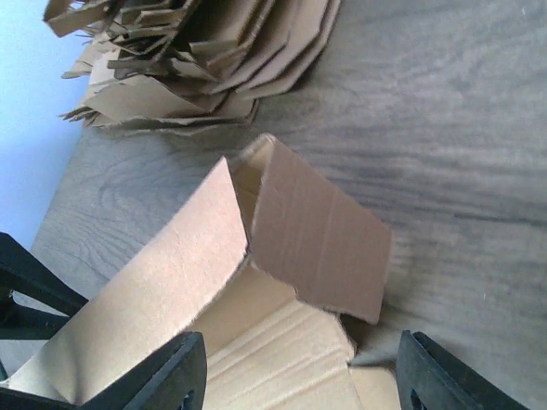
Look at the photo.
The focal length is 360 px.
(1) What is the remaining forward travel for the fingers to reach the paper box @ (269, 252)? [centimeters] Format: JSON
Solution: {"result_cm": 3.7}
(2) How do I reposition the tool tip sideways and up or down so it's aimed at the paper box @ (269, 252)? [centimeters] Format: JSON Positive means left and up.
Solution: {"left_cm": 1.1, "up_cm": 0.9}
